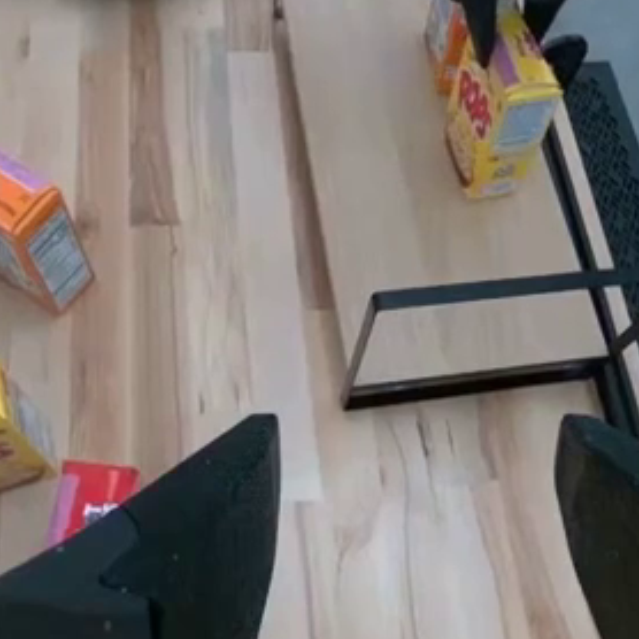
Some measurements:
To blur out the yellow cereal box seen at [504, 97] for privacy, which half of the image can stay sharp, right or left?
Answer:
left
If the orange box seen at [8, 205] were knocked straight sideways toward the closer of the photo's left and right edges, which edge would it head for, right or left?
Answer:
left
